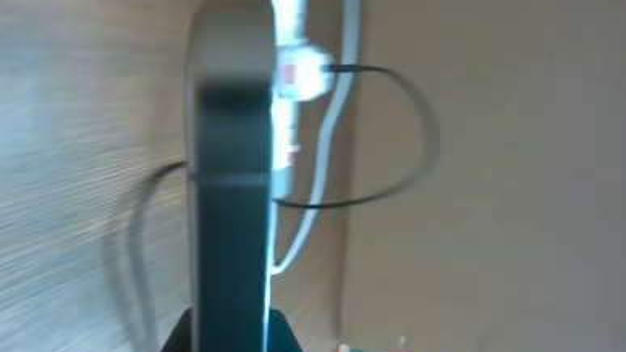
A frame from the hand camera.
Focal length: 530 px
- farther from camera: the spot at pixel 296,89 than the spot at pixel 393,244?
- No.
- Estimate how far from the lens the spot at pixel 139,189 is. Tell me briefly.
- 33.8 centimeters, roughly.
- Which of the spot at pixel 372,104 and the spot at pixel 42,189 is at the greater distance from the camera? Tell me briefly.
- That's the spot at pixel 372,104.
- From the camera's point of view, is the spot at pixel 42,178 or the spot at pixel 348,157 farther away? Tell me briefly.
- That would be the spot at pixel 348,157.
